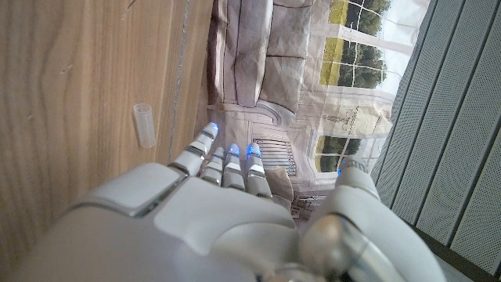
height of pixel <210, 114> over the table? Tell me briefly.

Its height is 0.051 meters.

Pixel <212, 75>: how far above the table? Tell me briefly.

It's 0.037 meters up.

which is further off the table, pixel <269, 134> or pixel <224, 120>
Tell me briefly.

Pixel <269, 134> is higher.

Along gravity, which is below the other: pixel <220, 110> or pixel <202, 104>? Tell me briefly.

It's pixel <202, 104>.

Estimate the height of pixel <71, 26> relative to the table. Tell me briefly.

It's 0.000 meters up.

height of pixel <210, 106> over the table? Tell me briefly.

It's 0.047 meters up.

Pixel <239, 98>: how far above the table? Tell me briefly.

Its height is 0.149 meters.

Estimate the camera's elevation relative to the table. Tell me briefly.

The camera is at 0.139 meters.

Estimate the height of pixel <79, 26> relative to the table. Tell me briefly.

Its height is 0.000 meters.

